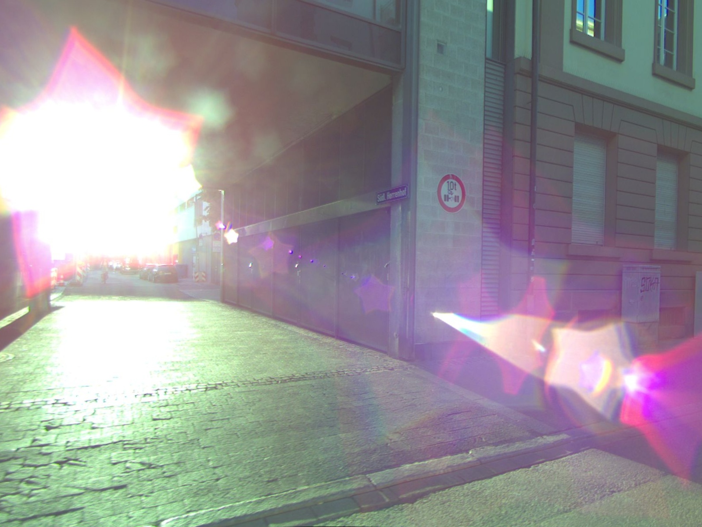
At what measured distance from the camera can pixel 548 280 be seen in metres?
7.88

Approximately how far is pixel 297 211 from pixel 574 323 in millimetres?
6129

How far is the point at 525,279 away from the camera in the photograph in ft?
24.1

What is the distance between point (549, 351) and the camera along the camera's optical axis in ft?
25.0

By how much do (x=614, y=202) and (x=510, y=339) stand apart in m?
3.78

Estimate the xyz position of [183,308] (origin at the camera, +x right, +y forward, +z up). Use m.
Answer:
(-5.10, 12.92, -1.32)

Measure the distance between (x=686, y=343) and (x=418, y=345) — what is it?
21.1 ft

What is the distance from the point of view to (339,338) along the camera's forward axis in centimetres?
820

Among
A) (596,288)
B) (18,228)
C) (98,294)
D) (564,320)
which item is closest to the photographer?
(564,320)

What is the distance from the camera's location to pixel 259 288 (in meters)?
12.5

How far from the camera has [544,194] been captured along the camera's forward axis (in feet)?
25.5

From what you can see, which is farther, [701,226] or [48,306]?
[48,306]

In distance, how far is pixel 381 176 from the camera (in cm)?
709

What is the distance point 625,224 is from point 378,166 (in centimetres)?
552

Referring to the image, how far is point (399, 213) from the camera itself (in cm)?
649

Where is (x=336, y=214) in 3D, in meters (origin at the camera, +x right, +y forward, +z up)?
(-0.30, 8.32, 0.89)

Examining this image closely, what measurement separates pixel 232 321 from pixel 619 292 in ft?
27.2

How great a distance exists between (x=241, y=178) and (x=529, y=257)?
10218mm

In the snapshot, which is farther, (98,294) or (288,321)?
(98,294)

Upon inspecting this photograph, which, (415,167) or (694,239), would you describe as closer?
(415,167)

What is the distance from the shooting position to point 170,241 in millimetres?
45518

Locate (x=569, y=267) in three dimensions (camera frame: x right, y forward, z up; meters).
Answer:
(4.03, 8.16, -0.07)

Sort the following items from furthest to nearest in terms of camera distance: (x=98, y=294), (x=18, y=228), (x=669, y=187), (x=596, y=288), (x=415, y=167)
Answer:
(x=98, y=294)
(x=18, y=228)
(x=669, y=187)
(x=596, y=288)
(x=415, y=167)
